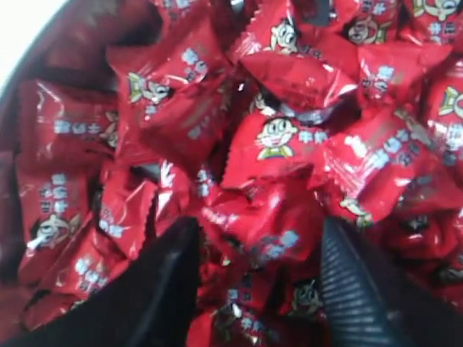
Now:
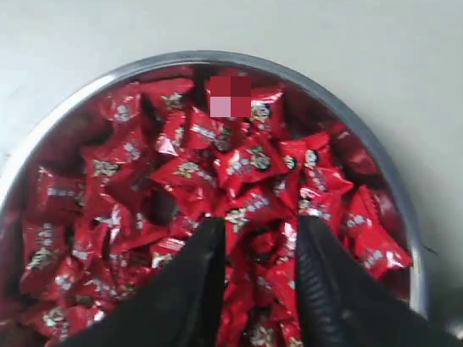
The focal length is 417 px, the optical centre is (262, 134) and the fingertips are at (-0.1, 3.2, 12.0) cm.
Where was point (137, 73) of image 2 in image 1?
out of view
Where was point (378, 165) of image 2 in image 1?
out of view
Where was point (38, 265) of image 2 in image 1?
[47, 244]
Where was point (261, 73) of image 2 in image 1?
out of view
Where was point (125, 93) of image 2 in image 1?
out of view
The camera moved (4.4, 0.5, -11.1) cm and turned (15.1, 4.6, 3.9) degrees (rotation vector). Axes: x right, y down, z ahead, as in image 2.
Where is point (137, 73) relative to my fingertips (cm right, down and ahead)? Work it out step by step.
Match in image 1: out of view, so can't triangulate
Estimated depth ≈ 24.7 cm
Right of the camera = (x - centre x) · depth / focal length = (137 - 262) · 24.7 / 417 = -7.4 cm
Down from the camera = (y - centre y) · depth / focal length = (73 - 134) · 24.7 / 417 = -3.6 cm
Offset = (right, down, depth) - fingertips = (-7.4, -3.6, 24.7) - (-0.1, 3.2, 12.0) = (-7.3, -6.8, 12.7) cm
Between the fingers? no
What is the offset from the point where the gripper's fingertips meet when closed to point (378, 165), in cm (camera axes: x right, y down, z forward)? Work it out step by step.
Match in image 1: out of view, so can't triangulate
Estimated depth ≈ 22.2 cm
Right of the camera = (x - centre x) · depth / focal length = (378 - 262) · 22.2 / 417 = 6.2 cm
Down from the camera = (y - centre y) · depth / focal length = (165 - 134) · 22.2 / 417 = 1.7 cm
Offset = (right, down, depth) - fingertips = (6.2, 1.7, 22.2) - (-0.1, 3.2, 12.0) = (6.3, -1.5, 10.2) cm
Between the fingers? no
